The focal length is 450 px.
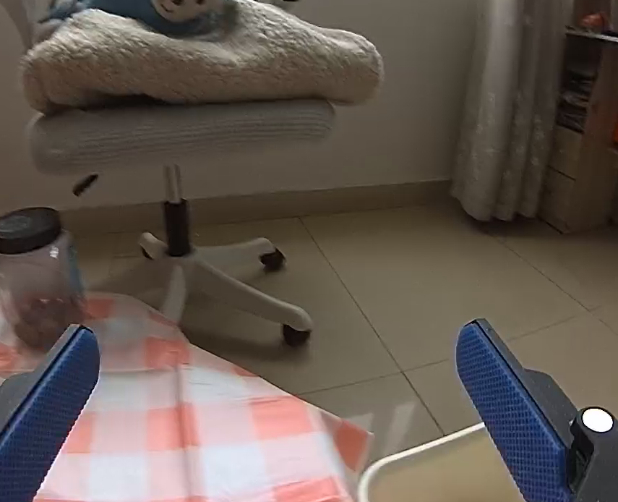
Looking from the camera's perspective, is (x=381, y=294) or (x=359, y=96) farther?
(x=381, y=294)

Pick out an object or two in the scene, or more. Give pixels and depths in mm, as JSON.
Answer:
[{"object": "orange-and-white checked cloth", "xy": [157, 478], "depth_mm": 350}, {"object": "grey office chair", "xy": [179, 116], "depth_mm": 546}]

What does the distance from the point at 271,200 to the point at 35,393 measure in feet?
4.522

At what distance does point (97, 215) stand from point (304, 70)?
966mm

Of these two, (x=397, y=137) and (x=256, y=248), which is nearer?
(x=256, y=248)

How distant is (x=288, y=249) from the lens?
50.89 inches

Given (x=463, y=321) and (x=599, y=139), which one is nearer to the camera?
(x=463, y=321)

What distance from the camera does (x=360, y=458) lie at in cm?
48.6

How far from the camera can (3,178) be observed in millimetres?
1129

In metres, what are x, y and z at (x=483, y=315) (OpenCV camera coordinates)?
(0.429, 0.163, 1.030)

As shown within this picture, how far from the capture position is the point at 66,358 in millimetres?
91

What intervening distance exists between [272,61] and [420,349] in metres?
0.654

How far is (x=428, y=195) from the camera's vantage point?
1.600m

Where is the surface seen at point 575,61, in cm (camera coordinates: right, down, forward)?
(97.8, -64.4, 129.0)

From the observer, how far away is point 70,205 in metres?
1.245

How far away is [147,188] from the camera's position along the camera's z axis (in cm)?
131.5

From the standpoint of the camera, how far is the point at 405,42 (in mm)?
1331

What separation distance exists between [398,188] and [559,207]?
1.987 ft
